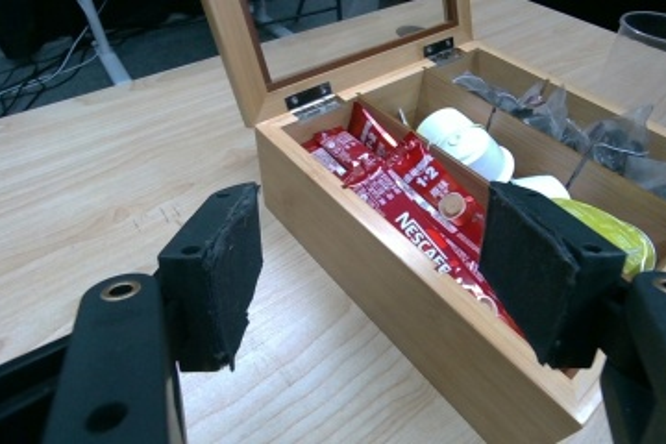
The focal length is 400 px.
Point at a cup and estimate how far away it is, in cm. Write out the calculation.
Pixel: (448, 128)
Edges: (429, 117), (511, 171)
Size in pixels = sqrt((511 - 429)^2 + (171 - 117)^2) = 98 px
Physical size: about 7.0 cm
Depth = focal length * physical size / size in pixels = 400 * 7.0 / 98 = 28.6 cm
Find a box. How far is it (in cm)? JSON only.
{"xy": [524, 402], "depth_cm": 16.3}
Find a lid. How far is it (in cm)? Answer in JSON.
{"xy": [370, 41], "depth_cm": 30.7}
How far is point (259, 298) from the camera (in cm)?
25.4
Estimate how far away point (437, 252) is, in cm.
20.6
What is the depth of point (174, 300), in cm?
7.6
